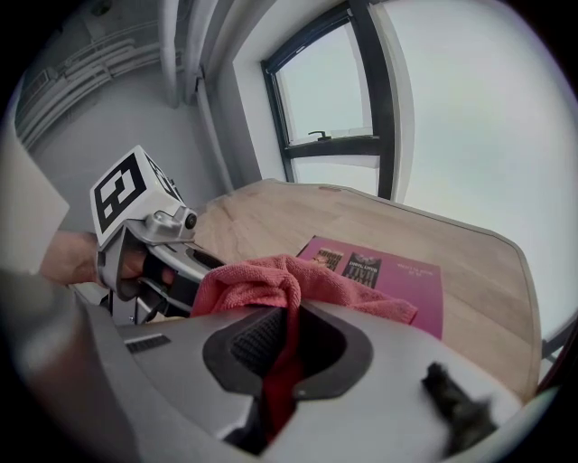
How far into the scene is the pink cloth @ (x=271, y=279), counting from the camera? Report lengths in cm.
9.4 cm

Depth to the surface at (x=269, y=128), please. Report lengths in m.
1.033 m

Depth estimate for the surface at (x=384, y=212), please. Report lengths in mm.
324 mm

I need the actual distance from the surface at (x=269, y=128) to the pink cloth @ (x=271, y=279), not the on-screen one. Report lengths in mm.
1350 mm

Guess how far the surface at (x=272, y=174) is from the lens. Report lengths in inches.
48.4 in

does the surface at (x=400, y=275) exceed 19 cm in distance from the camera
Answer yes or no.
no

